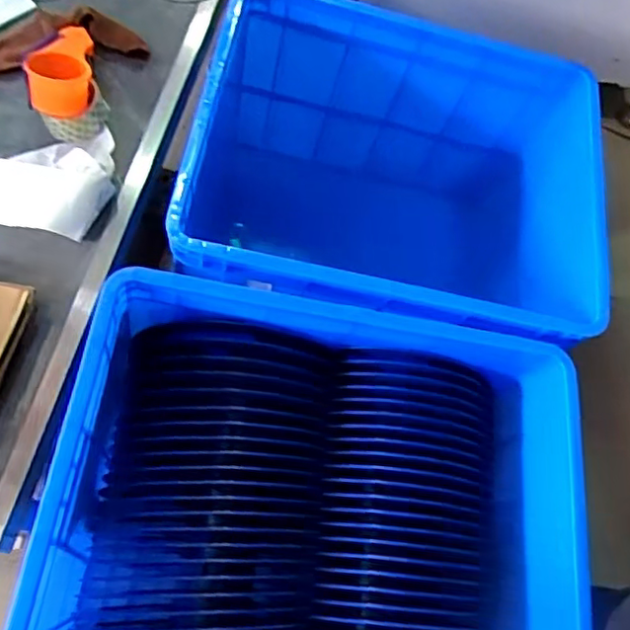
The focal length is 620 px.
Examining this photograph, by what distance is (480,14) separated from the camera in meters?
1.260

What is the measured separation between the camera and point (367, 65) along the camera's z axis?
106.8 centimetres

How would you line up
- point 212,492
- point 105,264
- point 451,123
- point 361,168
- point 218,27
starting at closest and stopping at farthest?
point 212,492
point 105,264
point 218,27
point 451,123
point 361,168

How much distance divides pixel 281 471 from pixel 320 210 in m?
0.788

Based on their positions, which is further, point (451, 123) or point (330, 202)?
point (330, 202)

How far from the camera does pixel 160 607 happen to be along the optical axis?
65.5cm

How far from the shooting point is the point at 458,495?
2.575 ft

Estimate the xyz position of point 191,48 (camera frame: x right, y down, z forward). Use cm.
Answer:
(-37.7, -81.0, 189.7)

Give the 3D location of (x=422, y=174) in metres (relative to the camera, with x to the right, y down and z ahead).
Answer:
(0.219, -0.288, 1.273)

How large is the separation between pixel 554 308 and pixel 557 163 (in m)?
0.353

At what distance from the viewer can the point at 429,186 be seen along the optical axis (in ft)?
4.248

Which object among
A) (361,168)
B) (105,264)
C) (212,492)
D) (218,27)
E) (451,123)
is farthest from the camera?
(361,168)

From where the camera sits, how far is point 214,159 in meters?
1.325

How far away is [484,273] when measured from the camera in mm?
1410

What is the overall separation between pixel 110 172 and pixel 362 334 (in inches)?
15.08

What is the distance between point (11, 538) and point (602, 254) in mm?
1183

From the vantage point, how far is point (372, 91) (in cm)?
112.1

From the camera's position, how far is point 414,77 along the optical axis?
1074 millimetres

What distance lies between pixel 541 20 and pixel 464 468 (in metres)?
0.935

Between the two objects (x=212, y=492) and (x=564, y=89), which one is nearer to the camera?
(x=212, y=492)

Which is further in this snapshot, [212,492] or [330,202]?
[330,202]

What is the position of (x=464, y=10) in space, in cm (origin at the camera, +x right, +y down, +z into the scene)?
(30.5, -62.1, 126.9)

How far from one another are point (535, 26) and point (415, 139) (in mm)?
353
